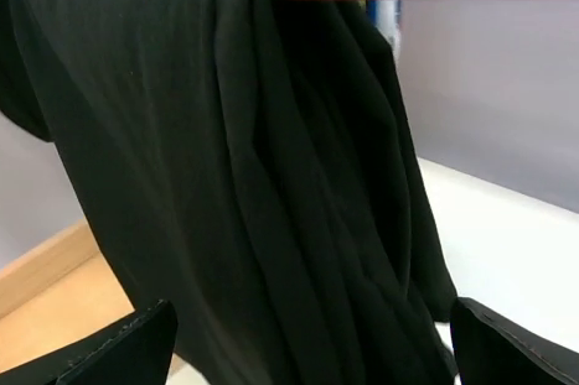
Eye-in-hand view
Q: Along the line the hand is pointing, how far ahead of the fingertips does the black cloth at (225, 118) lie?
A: About 0.012 metres along the axis.
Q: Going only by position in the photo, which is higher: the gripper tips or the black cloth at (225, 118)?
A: The black cloth at (225, 118) is higher in the photo.
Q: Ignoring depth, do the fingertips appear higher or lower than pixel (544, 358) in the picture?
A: In the picture, the fingertips appear higher than pixel (544, 358).
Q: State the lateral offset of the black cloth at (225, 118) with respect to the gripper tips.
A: About 0.020 metres left, I think.
